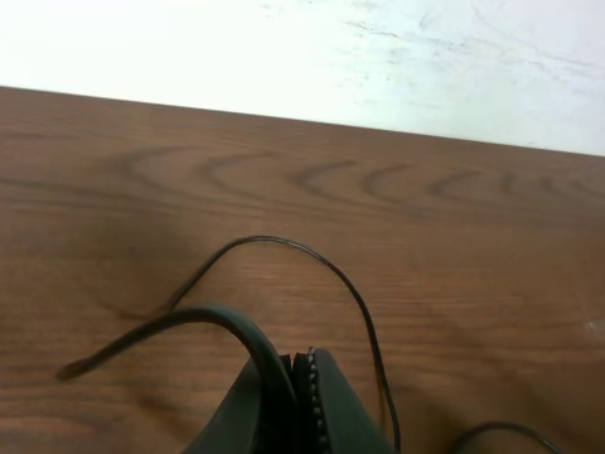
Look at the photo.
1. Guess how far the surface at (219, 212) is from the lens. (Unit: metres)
0.433
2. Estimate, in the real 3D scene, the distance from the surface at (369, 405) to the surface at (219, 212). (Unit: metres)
0.239
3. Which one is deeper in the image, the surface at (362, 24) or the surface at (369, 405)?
surface at (362, 24)
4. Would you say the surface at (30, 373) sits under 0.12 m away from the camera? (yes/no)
no
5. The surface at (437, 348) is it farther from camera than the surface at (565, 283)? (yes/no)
no
